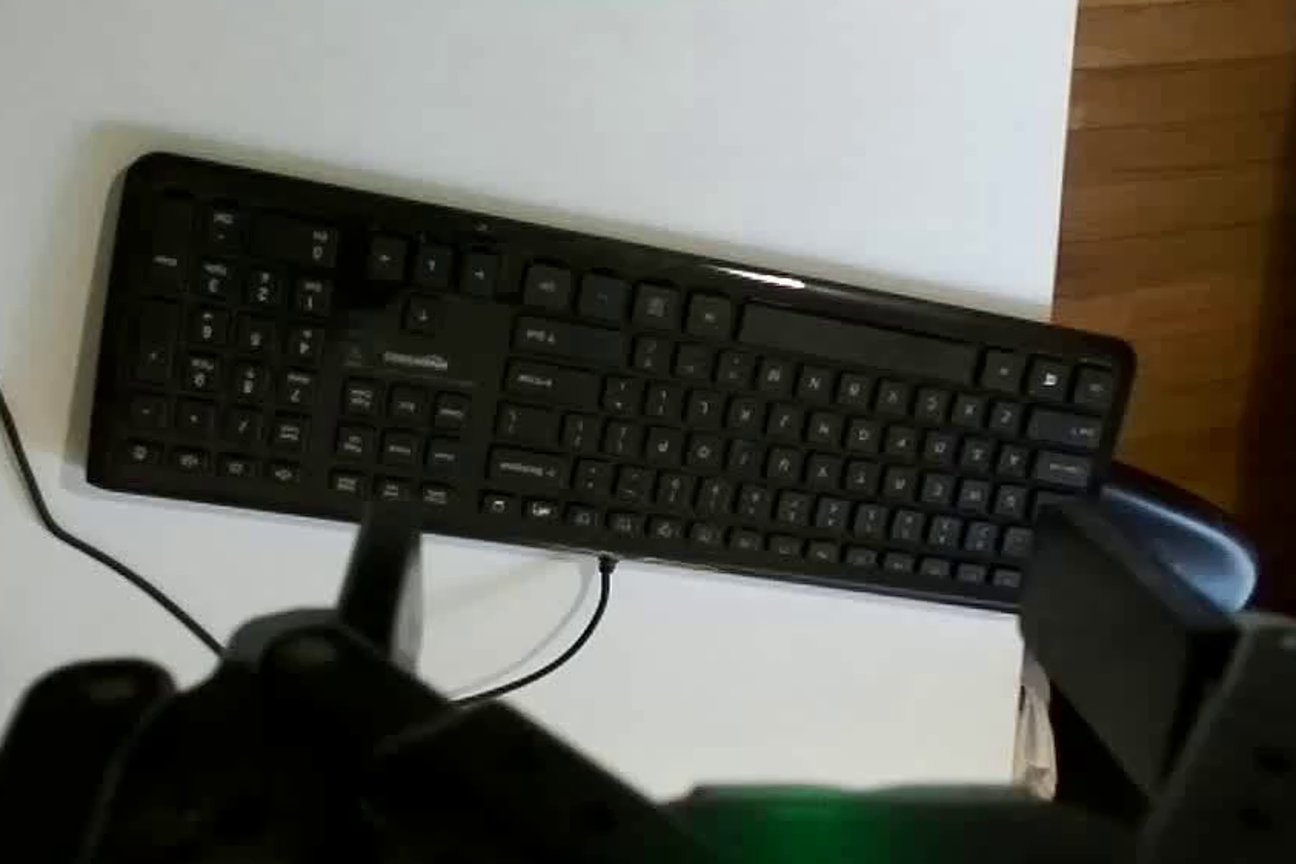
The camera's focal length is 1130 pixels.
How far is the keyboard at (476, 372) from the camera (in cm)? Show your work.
Actual span: about 44.9 cm
Edges: (104, 317), (1106, 465)
Apparent span = sqrt((1106 - 104)^2 + (465 - 317)^2) = 1013 px
Distance from the camera = focal length * actual span / apparent span = 1130 * 44.9 / 1013 = 50.1 cm
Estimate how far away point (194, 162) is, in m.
0.438
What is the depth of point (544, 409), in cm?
47.8
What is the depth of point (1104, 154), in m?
1.264
